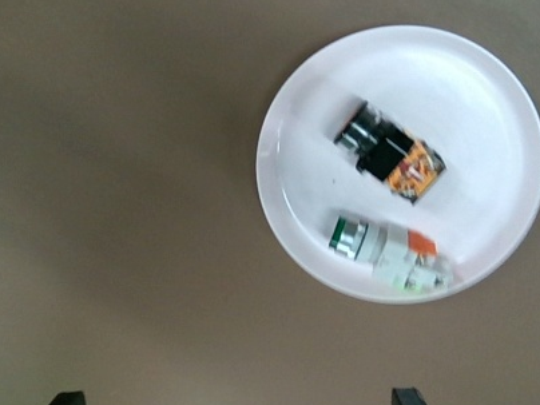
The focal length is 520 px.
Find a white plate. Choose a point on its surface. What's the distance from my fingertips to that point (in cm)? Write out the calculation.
Where the fingertips would meet: at (239, 399), depth ~ 16.4 cm
White plate: at (435, 82), depth ~ 32.7 cm
Forward = object depth - fingertip depth = 32.7 - 16.4 = 16.3 cm
Right of the fingertips ~ 11.3 cm
Down from the fingertips ~ -14.1 cm
Straight-line distance = sqrt(forward**2 + right**2 + down**2) = sqrt(16.3**2 + 11.3**2 + (-14.1)**2) = 24.3 cm
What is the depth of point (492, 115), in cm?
32.5
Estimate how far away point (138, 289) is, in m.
0.43
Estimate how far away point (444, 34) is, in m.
0.31
